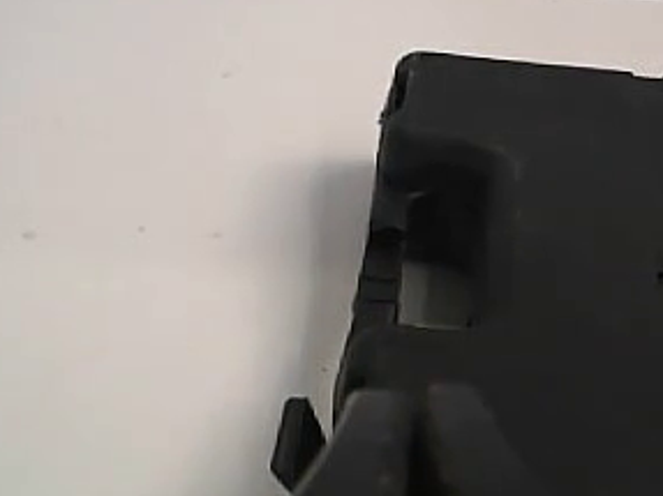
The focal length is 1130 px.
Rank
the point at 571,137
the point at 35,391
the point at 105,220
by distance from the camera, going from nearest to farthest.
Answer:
the point at 35,391
the point at 571,137
the point at 105,220

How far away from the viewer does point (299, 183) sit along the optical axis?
494 mm

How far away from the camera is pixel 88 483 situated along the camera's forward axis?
0.354 metres

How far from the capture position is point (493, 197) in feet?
1.273

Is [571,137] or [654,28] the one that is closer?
[571,137]

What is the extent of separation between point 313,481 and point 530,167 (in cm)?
31.4

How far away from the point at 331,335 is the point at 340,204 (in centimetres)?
8.6

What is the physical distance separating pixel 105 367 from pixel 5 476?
53 millimetres

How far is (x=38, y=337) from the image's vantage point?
0.409 m

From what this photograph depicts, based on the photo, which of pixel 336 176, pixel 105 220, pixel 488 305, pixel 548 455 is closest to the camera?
pixel 548 455

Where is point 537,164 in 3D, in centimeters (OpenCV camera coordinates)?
(7.3, -2.9, 39.8)

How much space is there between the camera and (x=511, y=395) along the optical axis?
0.294 metres

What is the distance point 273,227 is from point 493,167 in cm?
10.5

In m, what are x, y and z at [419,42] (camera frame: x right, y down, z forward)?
(0.048, -0.112, 0.615)

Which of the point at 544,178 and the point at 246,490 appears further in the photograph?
the point at 544,178

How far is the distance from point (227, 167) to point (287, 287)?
0.090 m

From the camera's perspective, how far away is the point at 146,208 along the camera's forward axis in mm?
475

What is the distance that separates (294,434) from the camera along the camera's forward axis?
36.3 cm

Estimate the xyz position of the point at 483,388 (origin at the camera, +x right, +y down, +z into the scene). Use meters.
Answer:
(0.040, 0.037, 0.295)

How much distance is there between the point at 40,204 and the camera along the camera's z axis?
0.474m

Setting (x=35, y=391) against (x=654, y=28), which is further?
(x=654, y=28)

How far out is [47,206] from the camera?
18.69 inches

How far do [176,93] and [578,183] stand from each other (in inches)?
9.39
